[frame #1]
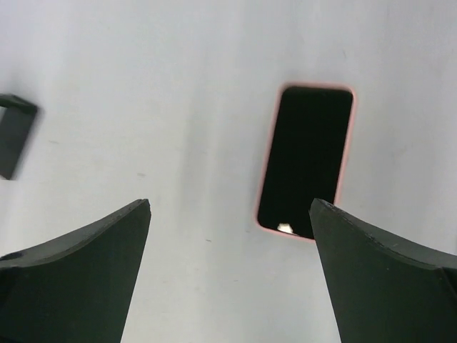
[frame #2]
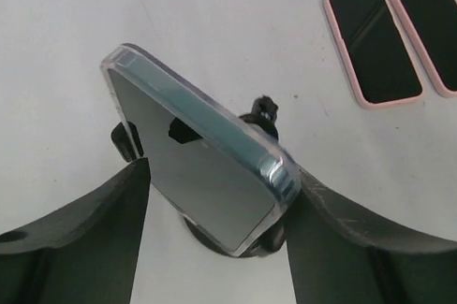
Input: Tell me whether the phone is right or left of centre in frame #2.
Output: right
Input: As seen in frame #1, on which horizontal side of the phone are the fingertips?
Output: left
